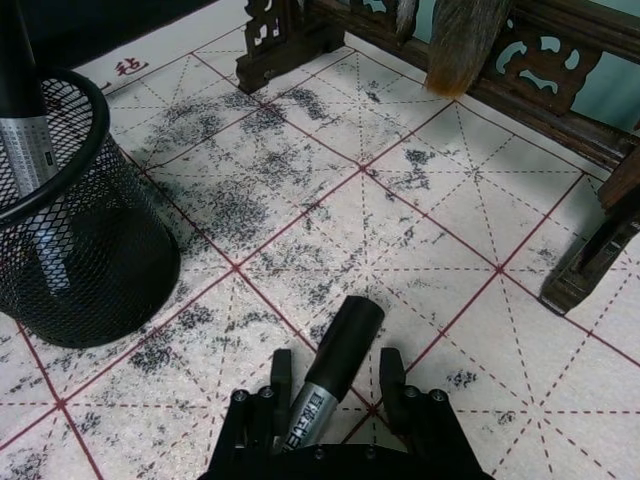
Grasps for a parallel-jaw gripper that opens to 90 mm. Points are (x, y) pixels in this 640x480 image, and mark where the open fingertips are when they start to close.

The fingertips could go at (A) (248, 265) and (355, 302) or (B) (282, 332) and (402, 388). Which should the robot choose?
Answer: B

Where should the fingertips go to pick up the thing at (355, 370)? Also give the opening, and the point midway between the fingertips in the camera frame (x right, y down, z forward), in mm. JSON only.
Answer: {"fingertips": [[296, 342], [380, 386]], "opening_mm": 43, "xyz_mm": [9, 57, 181]}

